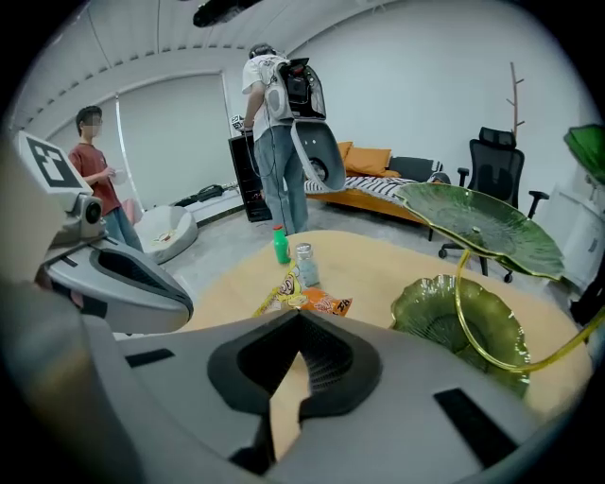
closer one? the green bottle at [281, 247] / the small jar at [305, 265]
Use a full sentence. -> Of the green bottle at [281, 247] and the small jar at [305, 265], the one in front from the camera's view is the small jar.
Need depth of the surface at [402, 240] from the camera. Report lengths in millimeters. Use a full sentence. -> The surface at [402, 240] has a depth from the camera of 1093 millimeters.
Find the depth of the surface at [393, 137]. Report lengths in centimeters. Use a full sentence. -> From where the picture was taken, the surface at [393, 137] is about 129.7 centimeters away.
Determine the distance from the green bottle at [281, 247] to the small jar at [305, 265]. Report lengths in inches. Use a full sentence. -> A string stretched from the green bottle at [281, 247] to the small jar at [305, 265] would measure 3.7 inches.
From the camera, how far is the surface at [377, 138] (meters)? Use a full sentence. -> The depth of the surface at [377, 138] is 1.438 meters.
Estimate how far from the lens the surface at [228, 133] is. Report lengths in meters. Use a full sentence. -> The distance from the camera to the surface at [228, 133] is 2.060 meters.
